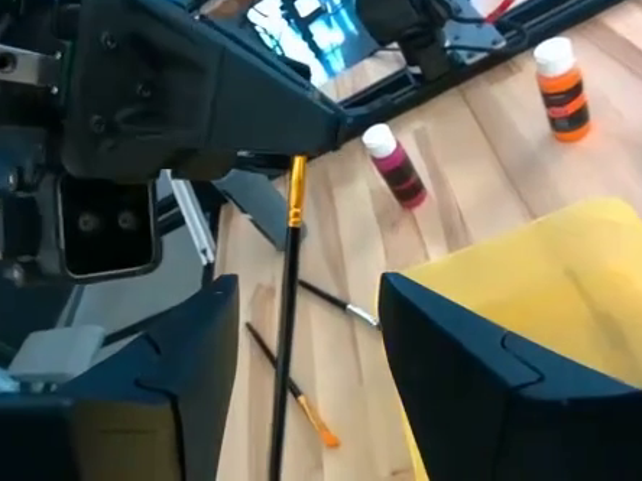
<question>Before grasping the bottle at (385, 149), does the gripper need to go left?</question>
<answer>nope</answer>
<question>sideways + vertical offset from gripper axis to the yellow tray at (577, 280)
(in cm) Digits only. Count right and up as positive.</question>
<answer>(22.6, -11.9)</answer>
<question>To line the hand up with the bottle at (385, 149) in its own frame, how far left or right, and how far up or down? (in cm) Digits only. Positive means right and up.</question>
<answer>(9.5, -4.3)</answer>
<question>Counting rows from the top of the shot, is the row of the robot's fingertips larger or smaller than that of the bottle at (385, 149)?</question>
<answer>larger</answer>
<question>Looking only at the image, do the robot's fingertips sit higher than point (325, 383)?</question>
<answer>yep</answer>
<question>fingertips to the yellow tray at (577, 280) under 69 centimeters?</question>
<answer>yep</answer>
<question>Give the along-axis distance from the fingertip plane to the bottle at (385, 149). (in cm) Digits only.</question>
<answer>35.4</answer>
